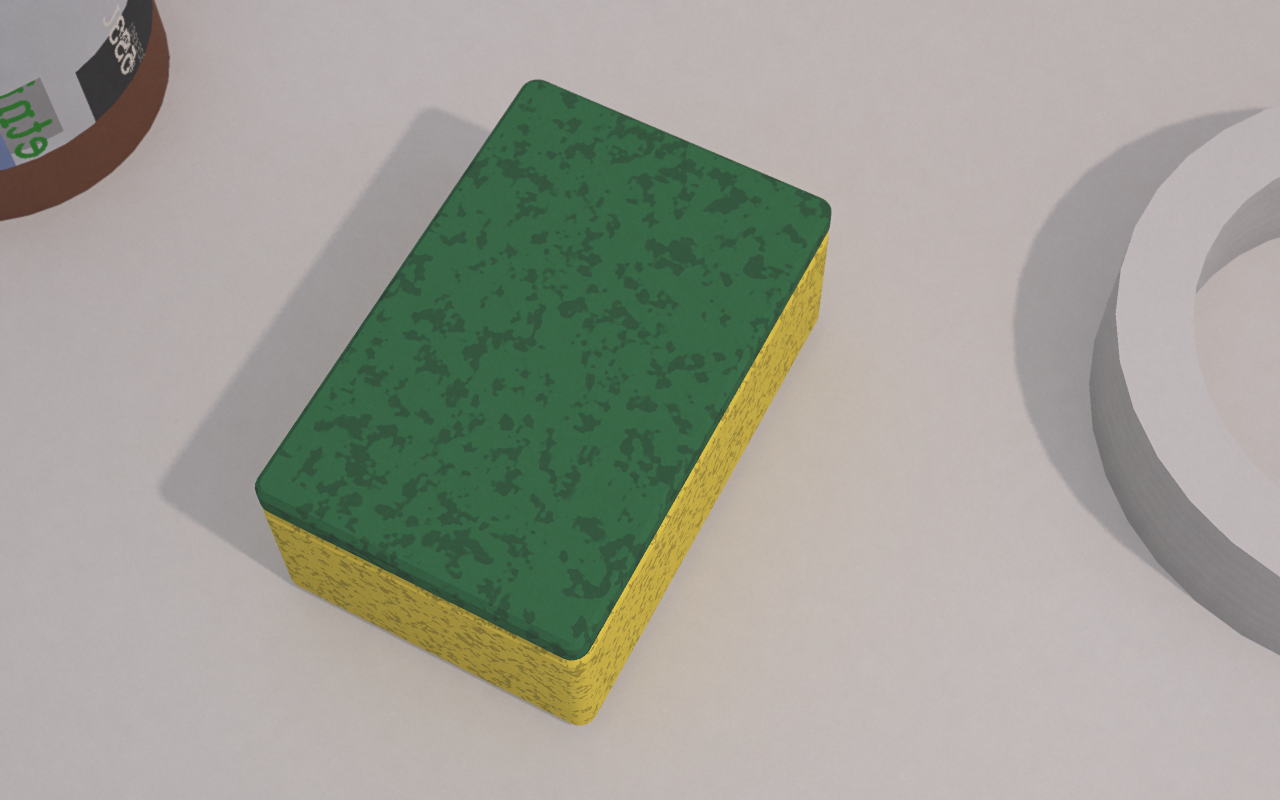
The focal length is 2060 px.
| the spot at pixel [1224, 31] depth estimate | 39.1 centimeters |
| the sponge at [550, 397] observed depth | 31.6 centimeters |
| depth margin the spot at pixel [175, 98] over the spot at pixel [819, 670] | 5.5 centimeters |
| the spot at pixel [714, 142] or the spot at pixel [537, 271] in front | the spot at pixel [537, 271] |
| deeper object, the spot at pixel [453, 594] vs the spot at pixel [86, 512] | the spot at pixel [86, 512] |
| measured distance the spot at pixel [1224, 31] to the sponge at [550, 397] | 16.2 centimeters |
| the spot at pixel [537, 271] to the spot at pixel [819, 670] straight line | 7.8 centimeters |
